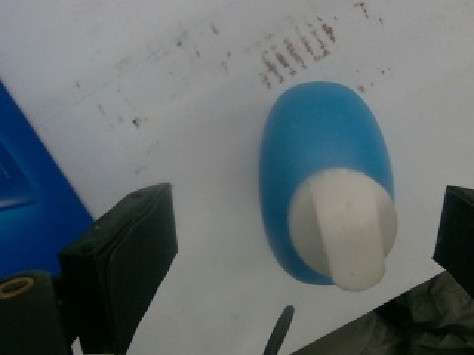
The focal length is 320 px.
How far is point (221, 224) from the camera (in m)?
0.29
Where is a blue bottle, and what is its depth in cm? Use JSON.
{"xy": [326, 175], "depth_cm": 9.8}
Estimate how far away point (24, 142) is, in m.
0.25
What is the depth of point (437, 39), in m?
0.27
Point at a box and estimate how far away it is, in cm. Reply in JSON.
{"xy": [22, 212], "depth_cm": 22.0}
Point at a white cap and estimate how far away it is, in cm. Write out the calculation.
Pixel: (342, 215)
Opposite edges: (326, 275), (357, 171)
Size in pixels = √((357 − 326)² + (275 − 171)²) = 109 px
Real size ≈ 3.2 cm
Depth = focal length × real size ÷ size in pixels = 320 × 3.2 ÷ 109 = 9.4 cm
